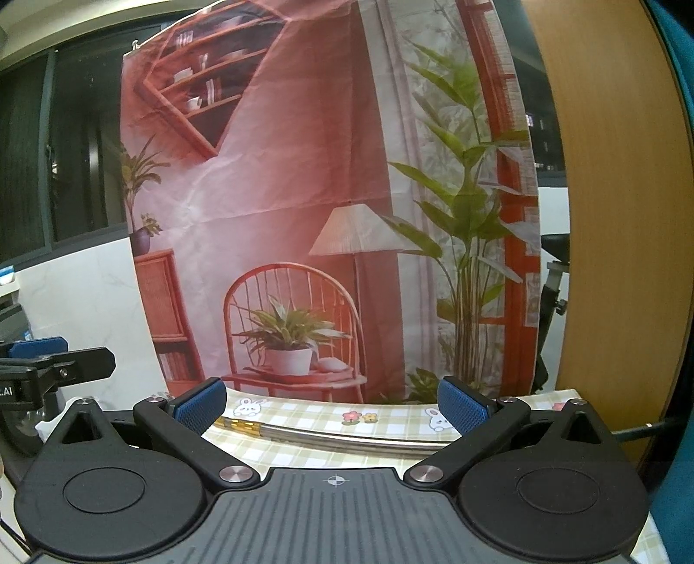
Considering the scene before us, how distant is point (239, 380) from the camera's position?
1.100 m

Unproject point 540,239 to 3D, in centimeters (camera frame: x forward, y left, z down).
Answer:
(78.3, -58.8, -18.7)

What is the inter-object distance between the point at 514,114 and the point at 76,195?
2.246 meters

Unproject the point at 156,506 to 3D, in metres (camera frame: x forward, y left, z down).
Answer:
(0.043, 0.032, 0.036)

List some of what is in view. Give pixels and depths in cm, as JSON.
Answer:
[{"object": "table", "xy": [318, 457], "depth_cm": 61.6}]

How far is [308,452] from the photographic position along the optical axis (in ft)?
2.085

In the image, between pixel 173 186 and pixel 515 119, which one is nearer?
pixel 515 119

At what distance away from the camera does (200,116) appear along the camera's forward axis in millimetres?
848

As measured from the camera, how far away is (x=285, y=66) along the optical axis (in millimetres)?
756

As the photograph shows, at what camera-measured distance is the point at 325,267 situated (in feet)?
3.042

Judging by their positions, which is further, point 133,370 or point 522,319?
point 133,370

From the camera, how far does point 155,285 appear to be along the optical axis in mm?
1056

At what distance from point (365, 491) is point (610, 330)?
2.429 ft

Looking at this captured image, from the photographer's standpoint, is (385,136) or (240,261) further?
(240,261)

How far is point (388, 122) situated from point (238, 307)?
2.359 feet

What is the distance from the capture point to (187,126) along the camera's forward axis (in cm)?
86.6

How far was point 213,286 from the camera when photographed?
1011 mm

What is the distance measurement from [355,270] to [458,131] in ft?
1.612
